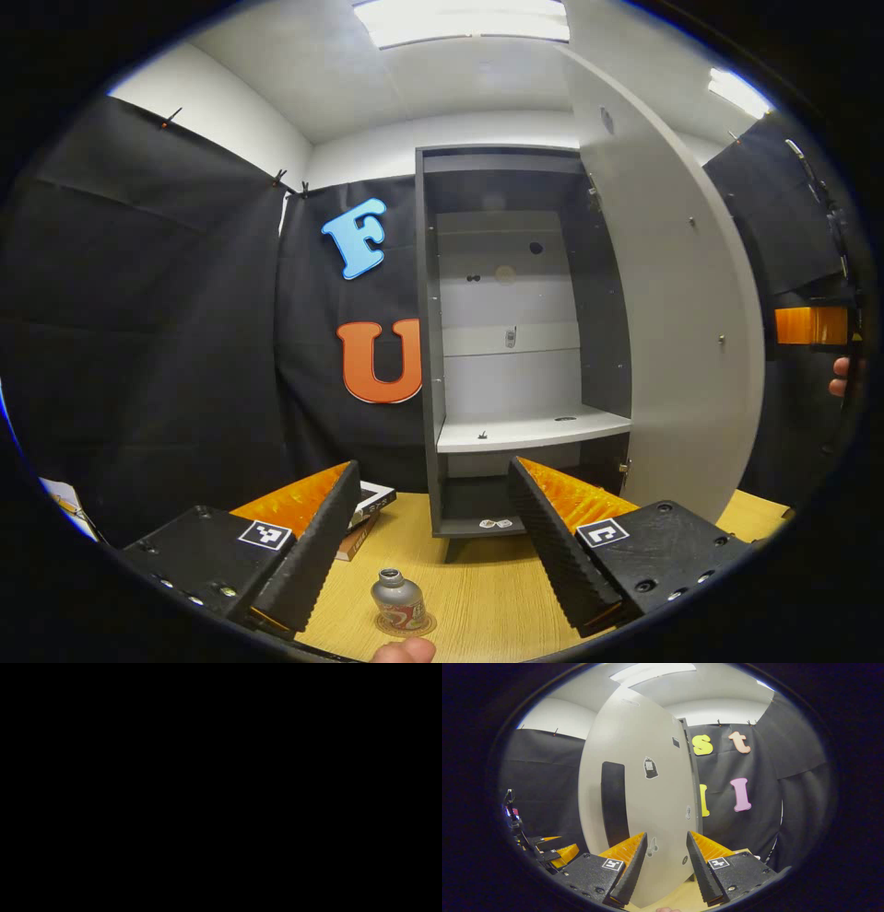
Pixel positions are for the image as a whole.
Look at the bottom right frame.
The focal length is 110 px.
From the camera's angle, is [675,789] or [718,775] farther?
[718,775]

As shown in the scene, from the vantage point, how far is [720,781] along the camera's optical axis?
2.688 feet

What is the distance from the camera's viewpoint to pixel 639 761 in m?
0.212

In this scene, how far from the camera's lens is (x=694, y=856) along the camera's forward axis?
0.099 m

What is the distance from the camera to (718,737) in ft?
2.816

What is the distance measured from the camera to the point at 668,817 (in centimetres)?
26.2

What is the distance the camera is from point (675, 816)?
0.284 m

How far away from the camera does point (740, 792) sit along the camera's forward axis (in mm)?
727

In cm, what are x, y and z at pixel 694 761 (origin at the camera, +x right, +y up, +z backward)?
(11.9, 12.5, -41.1)

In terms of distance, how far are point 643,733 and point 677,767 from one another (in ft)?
0.508

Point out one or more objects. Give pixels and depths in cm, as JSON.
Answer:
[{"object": "half-open cabinet door", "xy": [649, 808], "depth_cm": 21.8}]

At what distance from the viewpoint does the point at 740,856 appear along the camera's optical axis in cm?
6.2

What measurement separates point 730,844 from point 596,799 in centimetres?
104.8

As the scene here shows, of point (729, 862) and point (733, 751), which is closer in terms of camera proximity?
point (729, 862)

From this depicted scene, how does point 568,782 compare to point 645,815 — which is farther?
point 568,782

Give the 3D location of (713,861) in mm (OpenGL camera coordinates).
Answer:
(40, -66, -66)

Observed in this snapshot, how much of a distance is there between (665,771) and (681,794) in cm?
9.4

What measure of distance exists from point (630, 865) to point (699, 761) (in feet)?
3.155
